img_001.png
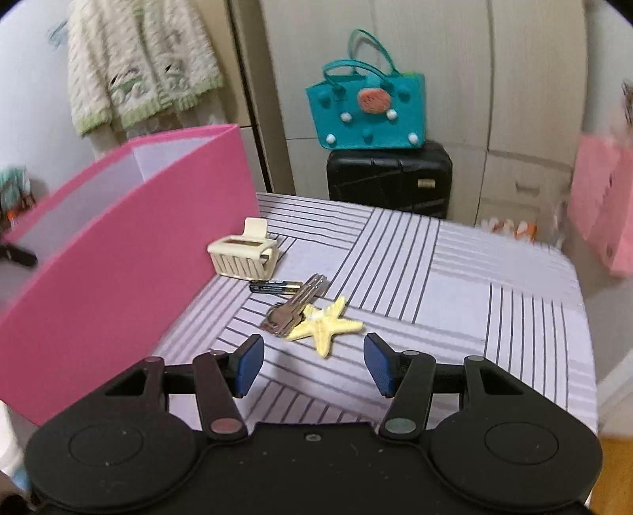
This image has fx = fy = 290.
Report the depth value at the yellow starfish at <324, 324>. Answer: Roughly 196 mm
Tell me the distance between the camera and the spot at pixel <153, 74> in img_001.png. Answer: Roughly 717 mm
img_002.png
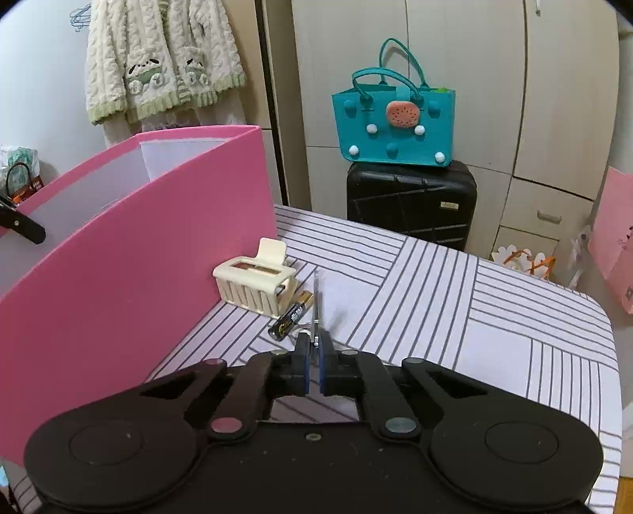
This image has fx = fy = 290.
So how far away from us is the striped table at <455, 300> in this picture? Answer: Roughly 209 mm
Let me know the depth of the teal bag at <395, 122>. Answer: Roughly 626 mm
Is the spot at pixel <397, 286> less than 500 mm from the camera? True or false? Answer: True
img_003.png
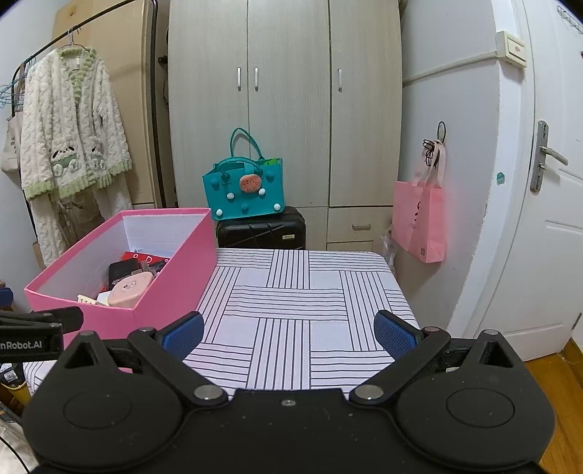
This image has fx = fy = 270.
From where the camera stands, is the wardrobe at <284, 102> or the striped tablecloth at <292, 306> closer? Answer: The striped tablecloth
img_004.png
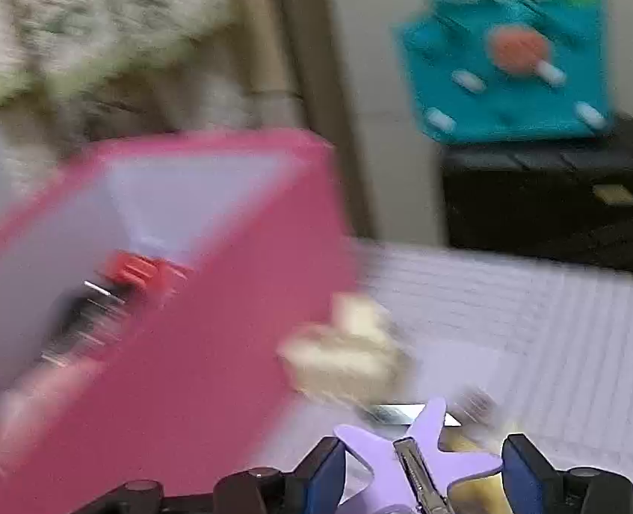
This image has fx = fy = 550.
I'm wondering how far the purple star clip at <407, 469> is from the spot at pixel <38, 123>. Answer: Roughly 1032 mm
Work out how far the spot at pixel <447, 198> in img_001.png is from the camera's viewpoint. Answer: Roughly 746 mm
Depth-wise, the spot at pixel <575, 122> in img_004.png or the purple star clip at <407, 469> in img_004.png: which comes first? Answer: The purple star clip at <407, 469> in img_004.png
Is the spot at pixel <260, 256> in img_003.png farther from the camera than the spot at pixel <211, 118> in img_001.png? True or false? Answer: False
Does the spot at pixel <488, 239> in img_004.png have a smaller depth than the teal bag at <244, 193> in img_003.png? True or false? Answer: True
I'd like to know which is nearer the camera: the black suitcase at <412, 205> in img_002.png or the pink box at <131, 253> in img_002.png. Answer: The pink box
